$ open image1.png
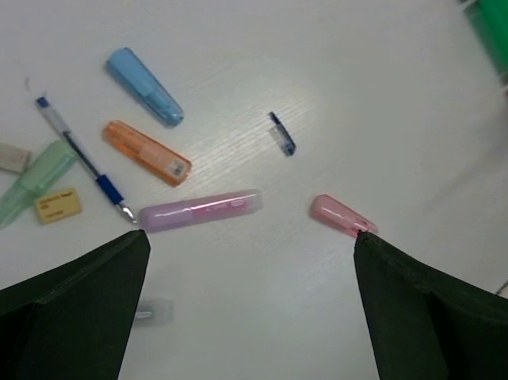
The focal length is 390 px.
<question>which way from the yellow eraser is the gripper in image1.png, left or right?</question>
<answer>right</answer>
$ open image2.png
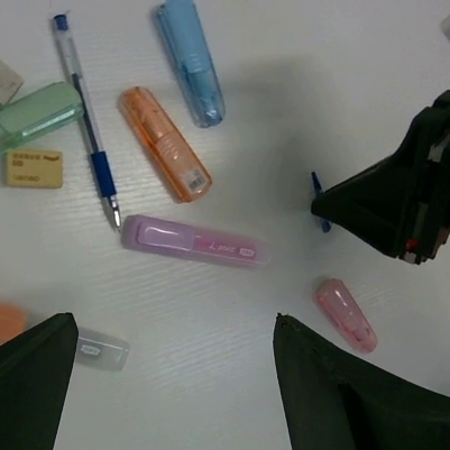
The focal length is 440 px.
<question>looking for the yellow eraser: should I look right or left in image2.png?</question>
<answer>left</answer>
